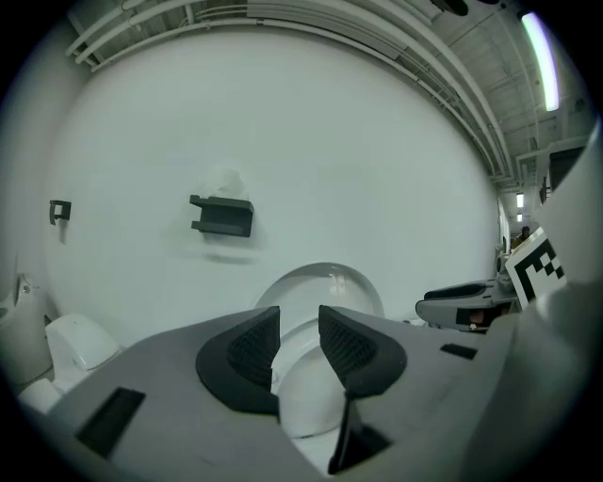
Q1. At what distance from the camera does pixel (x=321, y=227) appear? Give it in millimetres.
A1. 492 millimetres

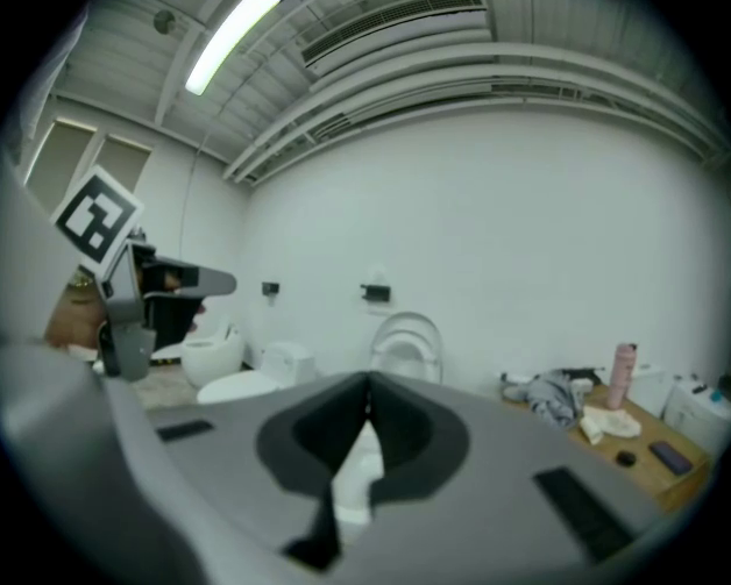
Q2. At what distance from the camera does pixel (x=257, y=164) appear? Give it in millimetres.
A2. 1686 millimetres

